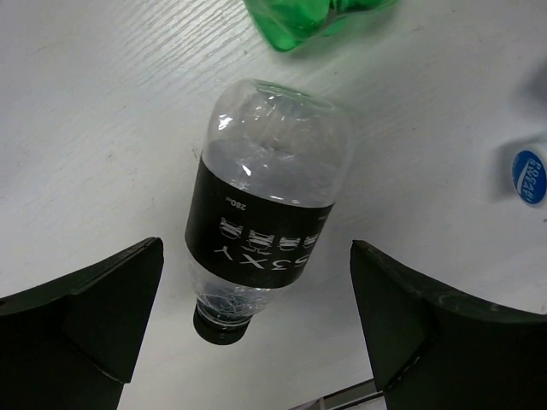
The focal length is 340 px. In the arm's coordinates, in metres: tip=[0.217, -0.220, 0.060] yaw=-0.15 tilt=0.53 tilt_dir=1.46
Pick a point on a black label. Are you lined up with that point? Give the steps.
Black label: at (253, 241)
Where the gripper would land: (254, 245)
Gap right in the image: about 0.000 m
Gap up in the image: about 0.010 m
Image right, in the arm's axes = (cos(yaw), sin(yaw)) = (cos(-0.15), sin(-0.15)) = (0.989, -0.149)
Image up, in the arm's axes = (-sin(yaw), cos(yaw)) = (0.149, 0.989)
Move = gap right * image right + gap up * image up = 0.000 * (0.989, -0.149) + 0.010 * (0.149, 0.989) = (0.001, 0.010) m
Target = tip + move = (0.217, -0.220) + (0.001, 0.010) = (0.218, -0.210) m
Distance to move = sqrt(0.001^2 + 0.010^2) = 0.010 m
Lined up (within 0.02 m)? 0.010 < 0.02, so yes
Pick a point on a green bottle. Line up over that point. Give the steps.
Green bottle: at (285, 21)
Where the gripper would land: (254, 245)
Gap right in the image: about 0.013 m
Gap up in the image: about 0.090 m
Image right, in the arm's axes = (cos(yaw), sin(yaw)) = (cos(-0.15), sin(-0.15)) = (0.989, -0.149)
Image up, in the arm's axes = (-sin(yaw), cos(yaw)) = (0.149, 0.989)
Move = gap right * image right + gap up * image up = 0.013 * (0.989, -0.149) + 0.090 * (0.149, 0.989) = (0.026, 0.087) m
Target = tip + move = (0.217, -0.220) + (0.026, 0.087) = (0.243, -0.133) m
Distance to move = sqrt(0.026^2 + 0.087^2) = 0.091 m
Lined up before the move (within 0.02 m)? 0.091 >= 0.02, so no
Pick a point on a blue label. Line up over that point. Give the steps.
Blue label: at (528, 170)
Where the gripper would land: (254, 245)
Gap right in the image: about 0.124 m
Gap up in the image: about 0.032 m
Image right, in the arm's axes = (cos(yaw), sin(yaw)) = (cos(-0.15), sin(-0.15)) = (0.989, -0.149)
Image up, in the arm's axes = (-sin(yaw), cos(yaw)) = (0.149, 0.989)
Move = gap right * image right + gap up * image up = 0.124 * (0.989, -0.149) + 0.032 * (0.149, 0.989) = (0.127, 0.013) m
Target = tip + move = (0.217, -0.220) + (0.127, 0.013) = (0.344, -0.207) m
Distance to move = sqrt(0.127^2 + 0.013^2) = 0.128 m
Lined up before the move (within 0.02 m)? 0.128 >= 0.02, so no
